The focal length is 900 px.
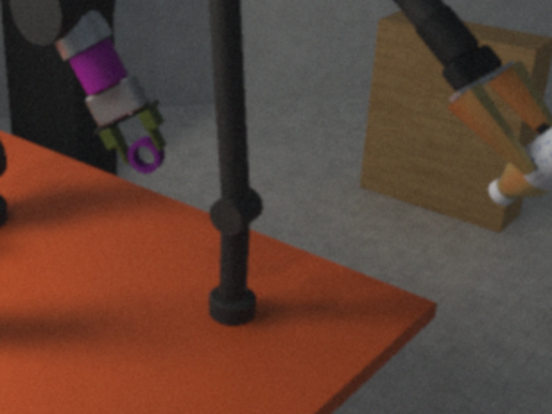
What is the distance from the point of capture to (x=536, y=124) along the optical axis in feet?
3.459

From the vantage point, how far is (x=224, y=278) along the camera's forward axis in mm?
1302

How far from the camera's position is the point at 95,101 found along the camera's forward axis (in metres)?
1.219

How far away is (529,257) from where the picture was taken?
113.67 inches

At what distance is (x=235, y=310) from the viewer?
4.286 ft

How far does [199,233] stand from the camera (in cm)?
155.7

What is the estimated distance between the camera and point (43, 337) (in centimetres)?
126.1

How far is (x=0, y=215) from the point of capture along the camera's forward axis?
1.518 metres
